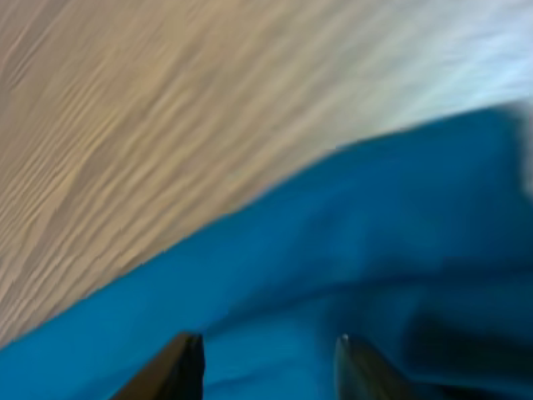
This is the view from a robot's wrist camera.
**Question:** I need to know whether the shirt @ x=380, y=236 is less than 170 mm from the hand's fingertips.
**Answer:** yes

